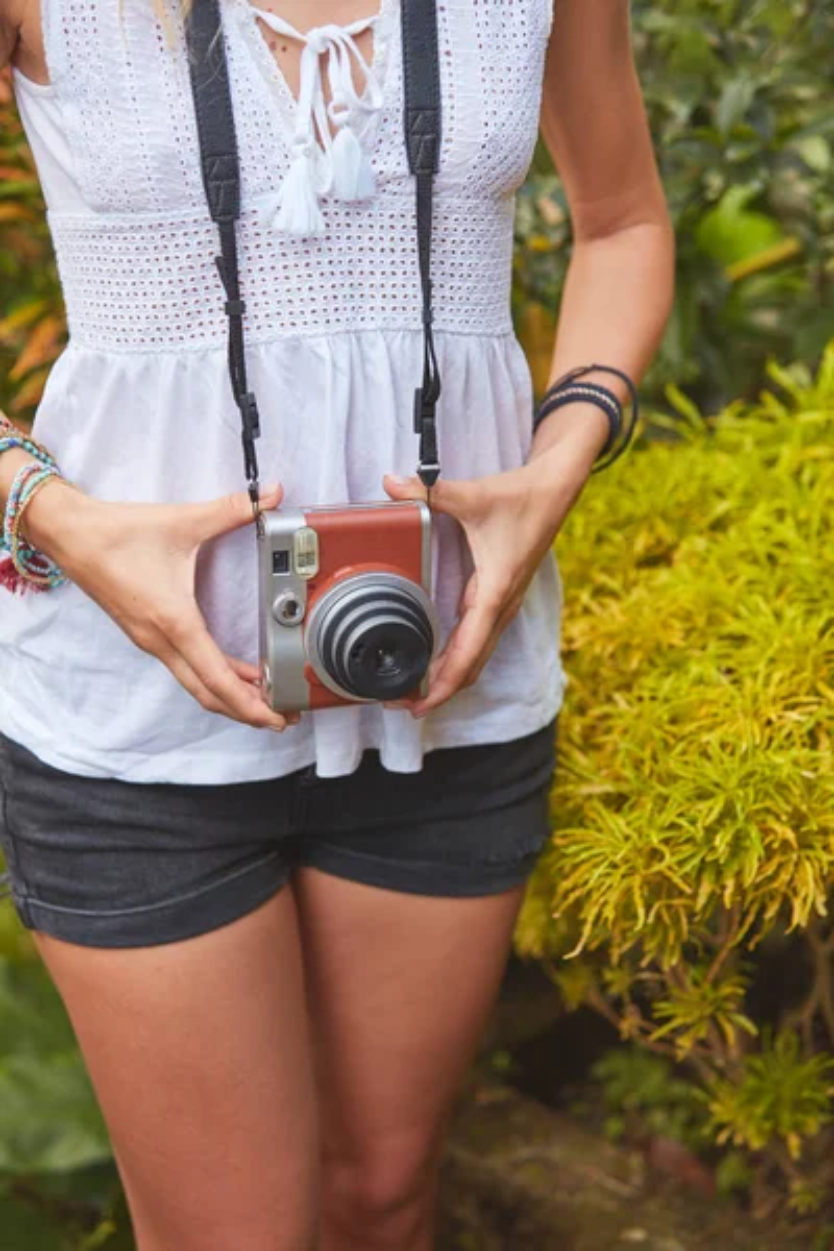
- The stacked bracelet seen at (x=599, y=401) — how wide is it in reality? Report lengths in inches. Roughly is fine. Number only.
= 3
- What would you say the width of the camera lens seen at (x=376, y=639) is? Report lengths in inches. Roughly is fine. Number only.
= 3
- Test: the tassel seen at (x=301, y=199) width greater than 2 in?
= No
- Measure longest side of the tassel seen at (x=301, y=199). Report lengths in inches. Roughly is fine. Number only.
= 2
